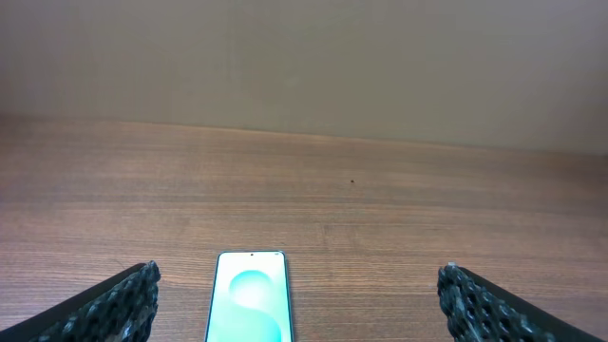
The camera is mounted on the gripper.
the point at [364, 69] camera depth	573 mm
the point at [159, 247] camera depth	324 mm
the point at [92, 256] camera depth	305 mm
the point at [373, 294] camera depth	303 mm
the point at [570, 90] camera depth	625 mm
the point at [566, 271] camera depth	361 mm
